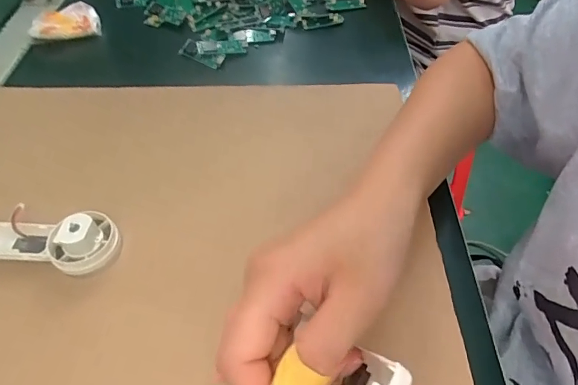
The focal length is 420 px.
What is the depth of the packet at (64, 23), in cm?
46.3
